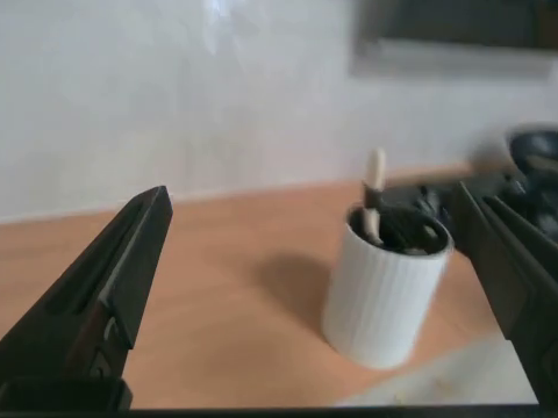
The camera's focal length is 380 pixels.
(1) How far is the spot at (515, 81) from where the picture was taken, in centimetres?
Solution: About 135.0 cm.
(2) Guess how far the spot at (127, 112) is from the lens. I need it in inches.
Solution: About 31.0 in.
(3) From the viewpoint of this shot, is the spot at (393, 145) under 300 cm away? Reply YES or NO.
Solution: YES.
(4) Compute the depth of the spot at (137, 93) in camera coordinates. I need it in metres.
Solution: About 0.778 m.
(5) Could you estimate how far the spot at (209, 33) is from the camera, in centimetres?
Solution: About 78.6 cm.
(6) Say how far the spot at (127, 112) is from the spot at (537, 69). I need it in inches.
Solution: About 55.7 in.
